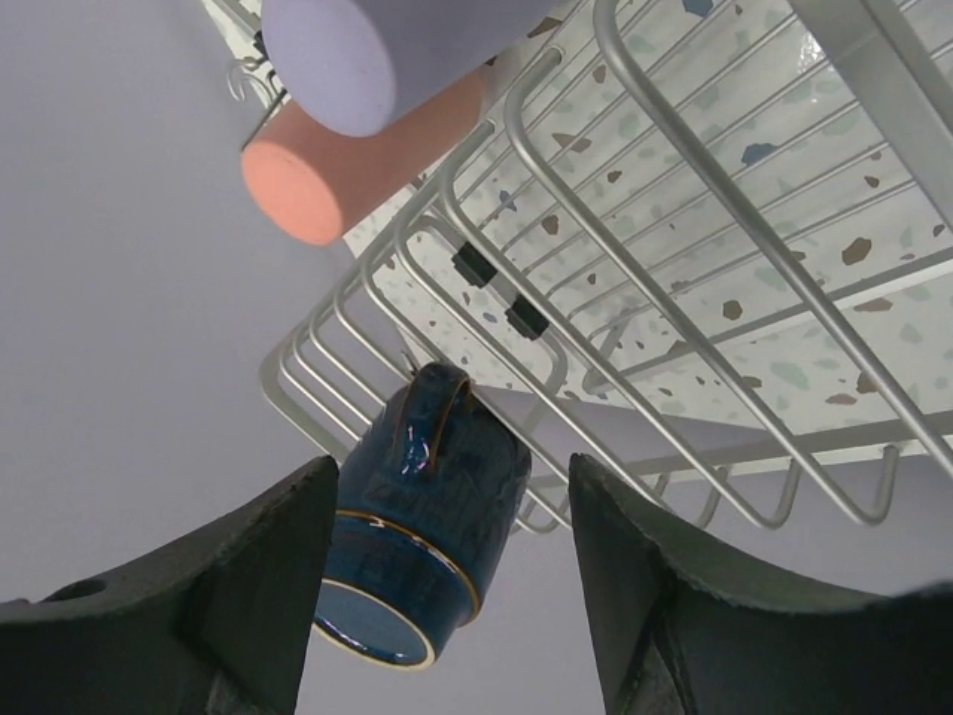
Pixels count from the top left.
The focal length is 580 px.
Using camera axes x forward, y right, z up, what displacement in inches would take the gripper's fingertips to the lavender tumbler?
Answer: (2.3, -1.5, 5.2)
